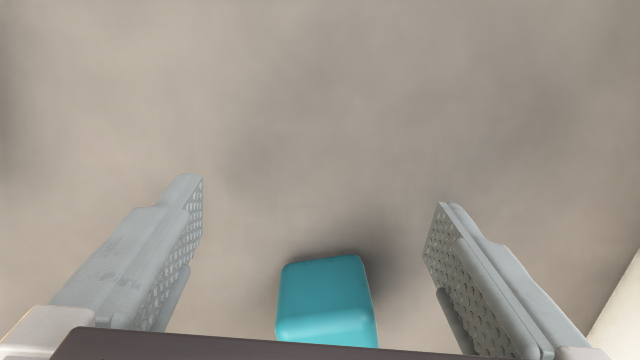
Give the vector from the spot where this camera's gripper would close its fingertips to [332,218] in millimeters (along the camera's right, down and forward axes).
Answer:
(7, 4, 36)

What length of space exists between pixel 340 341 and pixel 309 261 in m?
0.05

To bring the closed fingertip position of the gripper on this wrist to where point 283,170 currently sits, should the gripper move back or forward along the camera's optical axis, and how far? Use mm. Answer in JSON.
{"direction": "forward", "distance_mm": 24}

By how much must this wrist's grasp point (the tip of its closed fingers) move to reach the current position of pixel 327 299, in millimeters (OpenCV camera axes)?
(4, 38, 11)

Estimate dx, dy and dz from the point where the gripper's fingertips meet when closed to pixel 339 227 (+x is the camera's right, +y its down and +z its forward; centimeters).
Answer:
(1.1, 0.9, 3.8)

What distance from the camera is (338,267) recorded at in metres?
0.18

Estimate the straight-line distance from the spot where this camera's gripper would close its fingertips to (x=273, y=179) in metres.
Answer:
0.04

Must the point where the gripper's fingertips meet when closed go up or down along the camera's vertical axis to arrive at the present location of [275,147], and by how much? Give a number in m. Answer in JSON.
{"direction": "up", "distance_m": 0.031}

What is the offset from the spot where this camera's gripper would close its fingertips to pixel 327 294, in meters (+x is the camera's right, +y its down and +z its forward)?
(0.004, 0.036, 0.014)

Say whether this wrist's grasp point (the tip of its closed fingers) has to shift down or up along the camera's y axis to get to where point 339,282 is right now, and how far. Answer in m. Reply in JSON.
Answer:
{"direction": "down", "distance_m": 0.033}

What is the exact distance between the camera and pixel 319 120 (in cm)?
16.7

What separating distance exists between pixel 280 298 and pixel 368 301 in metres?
0.04

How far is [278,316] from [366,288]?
1.66 inches

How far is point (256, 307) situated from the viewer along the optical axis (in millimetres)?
211

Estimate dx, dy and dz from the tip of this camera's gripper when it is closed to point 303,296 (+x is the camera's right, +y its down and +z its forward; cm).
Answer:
(-0.7, 3.8, 1.5)

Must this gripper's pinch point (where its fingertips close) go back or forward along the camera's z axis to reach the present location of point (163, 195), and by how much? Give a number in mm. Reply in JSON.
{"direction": "back", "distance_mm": 29}

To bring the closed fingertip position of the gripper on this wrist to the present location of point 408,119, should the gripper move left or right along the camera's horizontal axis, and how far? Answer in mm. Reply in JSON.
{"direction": "right", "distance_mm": 41}

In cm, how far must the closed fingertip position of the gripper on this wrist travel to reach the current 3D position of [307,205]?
3.3

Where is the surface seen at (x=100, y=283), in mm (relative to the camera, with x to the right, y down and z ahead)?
(-50, 23, 82)

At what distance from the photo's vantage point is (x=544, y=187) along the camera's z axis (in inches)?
7.29
